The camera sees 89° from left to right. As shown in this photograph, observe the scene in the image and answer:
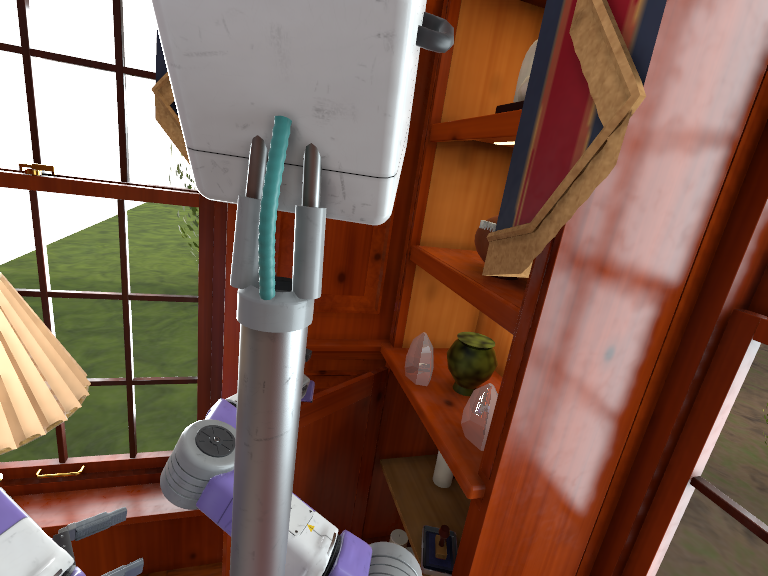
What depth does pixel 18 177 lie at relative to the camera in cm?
104.0

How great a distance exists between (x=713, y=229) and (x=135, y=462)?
5.769ft

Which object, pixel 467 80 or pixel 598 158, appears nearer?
pixel 598 158

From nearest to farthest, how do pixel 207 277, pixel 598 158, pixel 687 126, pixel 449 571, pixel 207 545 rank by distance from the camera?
pixel 598 158, pixel 687 126, pixel 449 571, pixel 207 277, pixel 207 545

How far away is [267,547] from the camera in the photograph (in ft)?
1.15

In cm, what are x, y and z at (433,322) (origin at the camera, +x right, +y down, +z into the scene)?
(16.6, 11.6, 132.1)

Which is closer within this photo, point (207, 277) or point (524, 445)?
point (524, 445)

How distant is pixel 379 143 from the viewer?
0.26m

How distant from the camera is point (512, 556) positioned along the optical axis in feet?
2.73

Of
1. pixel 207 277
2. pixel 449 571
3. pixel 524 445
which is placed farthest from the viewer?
pixel 207 277

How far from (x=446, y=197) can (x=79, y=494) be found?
1.55m

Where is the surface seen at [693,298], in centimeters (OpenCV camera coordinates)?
(57.8, 2.0, 73.5)

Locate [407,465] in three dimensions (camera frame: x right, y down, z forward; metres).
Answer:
(0.086, 0.647, 1.435)

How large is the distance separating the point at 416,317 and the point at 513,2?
93.5 cm

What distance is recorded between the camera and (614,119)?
0.36m

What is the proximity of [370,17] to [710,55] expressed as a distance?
25.32 inches

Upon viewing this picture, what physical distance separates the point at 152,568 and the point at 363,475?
803 millimetres

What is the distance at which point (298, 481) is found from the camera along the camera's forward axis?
3.722 feet

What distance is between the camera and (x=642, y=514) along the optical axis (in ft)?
2.74

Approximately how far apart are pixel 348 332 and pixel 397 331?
162 millimetres

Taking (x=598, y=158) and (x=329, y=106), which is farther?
(x=598, y=158)

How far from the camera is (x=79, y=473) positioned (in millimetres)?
1306

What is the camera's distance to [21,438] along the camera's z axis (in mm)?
643
